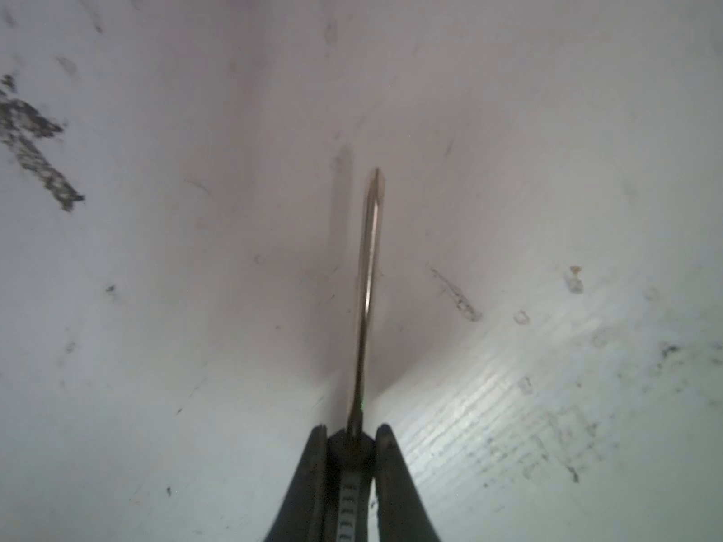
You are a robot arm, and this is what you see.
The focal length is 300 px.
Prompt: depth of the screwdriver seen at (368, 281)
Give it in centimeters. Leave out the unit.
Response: 10.0

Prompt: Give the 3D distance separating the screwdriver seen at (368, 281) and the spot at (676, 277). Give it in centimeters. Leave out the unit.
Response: 8.7

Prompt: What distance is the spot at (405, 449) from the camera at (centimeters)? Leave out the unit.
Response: 11.2

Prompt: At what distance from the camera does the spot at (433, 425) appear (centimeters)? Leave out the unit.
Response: 10.9

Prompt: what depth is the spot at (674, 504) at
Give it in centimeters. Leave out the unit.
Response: 10.3

